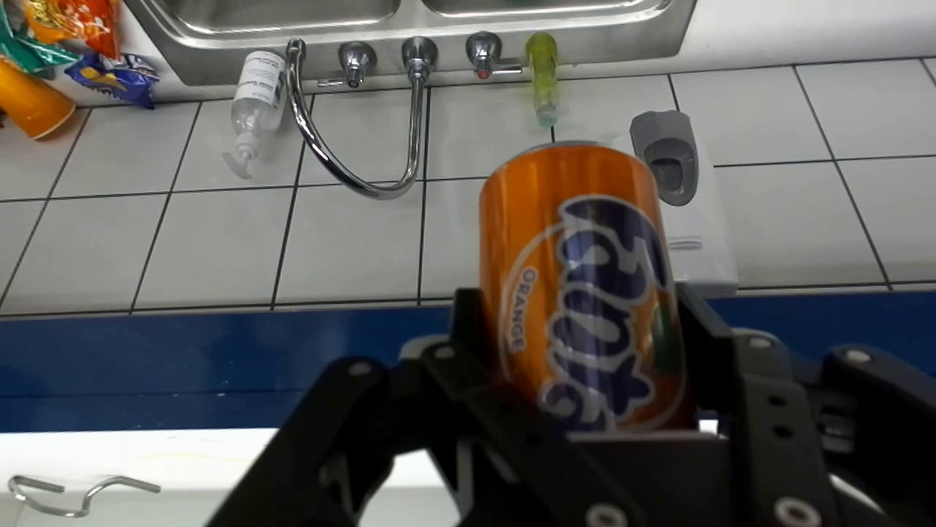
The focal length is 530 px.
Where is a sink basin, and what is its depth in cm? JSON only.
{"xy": [206, 31], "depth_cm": 83.9}
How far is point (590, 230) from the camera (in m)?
0.136
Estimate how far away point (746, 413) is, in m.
0.090
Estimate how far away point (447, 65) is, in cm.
88.3
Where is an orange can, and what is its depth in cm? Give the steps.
Position in the image: (576, 275)
Edge pixels: (484, 308), (672, 277)
Size in the image = √((672 − 484)² + (308 − 277)²) = 191 px
Actual size ≈ 5.0 cm
Depth = focal length × actual size / size in the image = 530 × 5.0 / 191 = 13.9 cm
